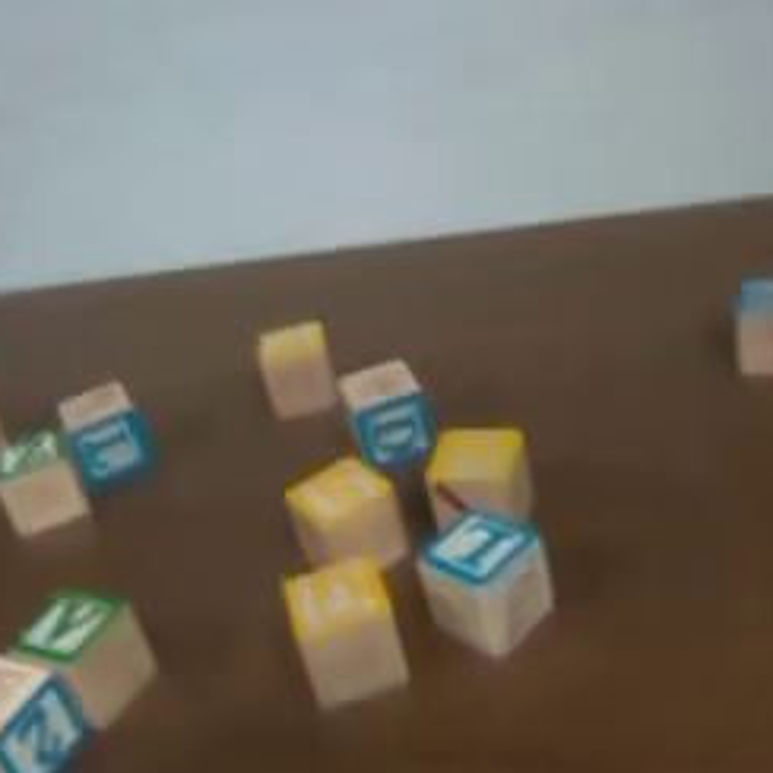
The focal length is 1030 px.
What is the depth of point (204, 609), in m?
0.382
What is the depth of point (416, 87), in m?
0.596
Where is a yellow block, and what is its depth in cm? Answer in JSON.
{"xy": [334, 597], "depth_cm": 32.7}
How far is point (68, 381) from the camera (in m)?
0.570
